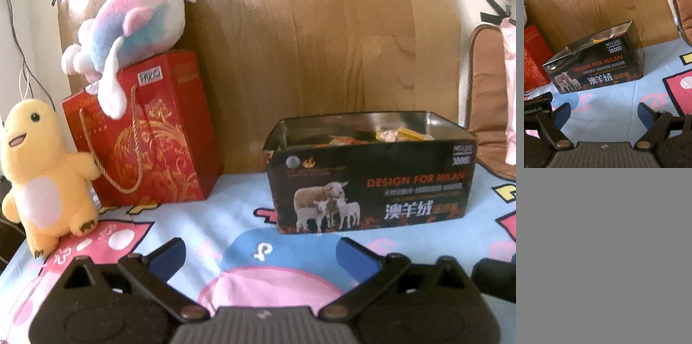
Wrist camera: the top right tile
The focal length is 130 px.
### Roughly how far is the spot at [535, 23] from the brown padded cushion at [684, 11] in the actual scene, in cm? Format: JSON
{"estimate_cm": 47.9}

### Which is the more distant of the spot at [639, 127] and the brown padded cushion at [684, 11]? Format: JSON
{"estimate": "brown padded cushion at [684, 11]"}

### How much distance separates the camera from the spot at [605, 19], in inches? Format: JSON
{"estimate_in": 13.8}

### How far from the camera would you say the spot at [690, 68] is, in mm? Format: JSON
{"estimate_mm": 185}

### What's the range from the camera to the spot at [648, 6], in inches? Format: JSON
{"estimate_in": 11.8}

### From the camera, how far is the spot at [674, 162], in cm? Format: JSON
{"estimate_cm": 4.4}

